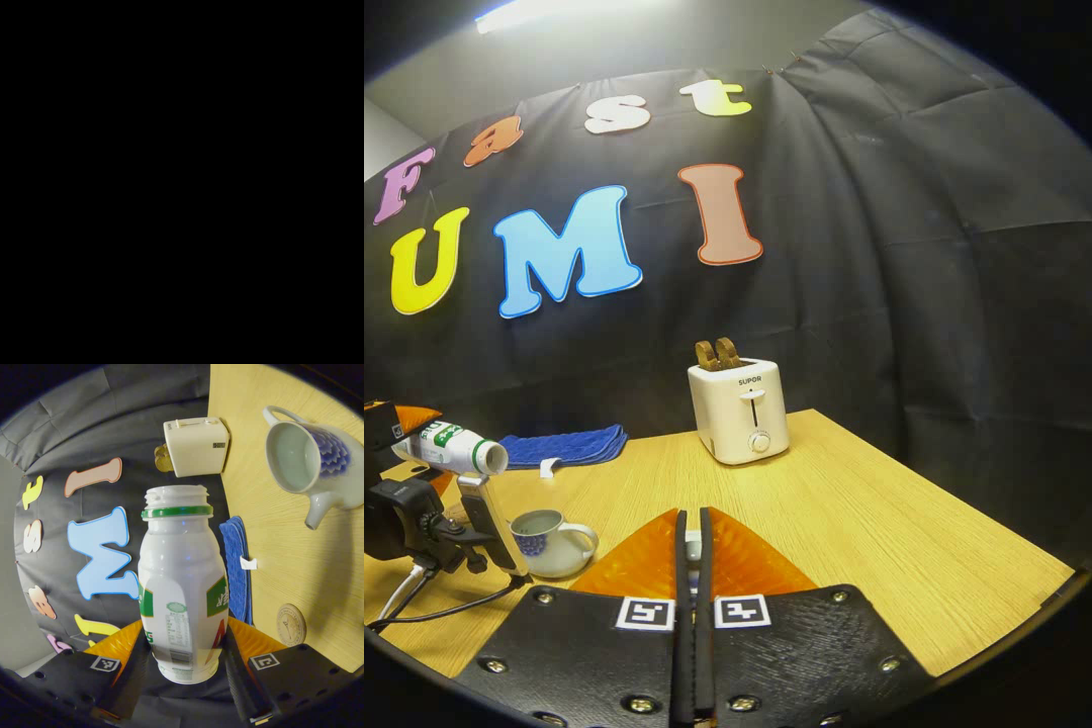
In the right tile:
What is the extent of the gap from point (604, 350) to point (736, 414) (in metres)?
0.37

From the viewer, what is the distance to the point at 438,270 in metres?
0.55

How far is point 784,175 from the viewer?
27.64 inches

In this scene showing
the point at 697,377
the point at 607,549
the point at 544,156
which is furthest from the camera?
the point at 544,156

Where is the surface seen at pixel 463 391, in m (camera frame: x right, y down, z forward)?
(-0.656, 0.072, 0.606)

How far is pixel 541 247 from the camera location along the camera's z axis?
24.48 inches

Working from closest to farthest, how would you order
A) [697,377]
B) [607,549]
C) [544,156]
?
[607,549], [697,377], [544,156]

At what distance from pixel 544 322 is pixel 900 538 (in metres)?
0.76

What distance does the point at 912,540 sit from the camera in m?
0.20

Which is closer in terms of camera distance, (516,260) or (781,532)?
(781,532)

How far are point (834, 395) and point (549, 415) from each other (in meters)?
0.66

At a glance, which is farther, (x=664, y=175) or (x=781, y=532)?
(x=664, y=175)

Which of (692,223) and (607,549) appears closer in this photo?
(607,549)

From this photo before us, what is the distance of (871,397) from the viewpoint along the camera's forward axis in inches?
24.82

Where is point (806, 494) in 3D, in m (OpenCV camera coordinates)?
(0.095, 0.169, 0.341)

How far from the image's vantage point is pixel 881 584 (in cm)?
16.2

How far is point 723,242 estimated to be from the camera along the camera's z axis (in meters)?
0.70

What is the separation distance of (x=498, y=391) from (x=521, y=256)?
37.7 centimetres

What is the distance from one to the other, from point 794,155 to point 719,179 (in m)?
0.24

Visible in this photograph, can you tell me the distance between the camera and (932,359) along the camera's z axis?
1.672 feet

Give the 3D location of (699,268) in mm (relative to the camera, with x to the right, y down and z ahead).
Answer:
(-58, -243, 694)

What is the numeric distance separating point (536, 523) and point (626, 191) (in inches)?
30.57

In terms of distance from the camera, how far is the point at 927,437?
20.08 inches
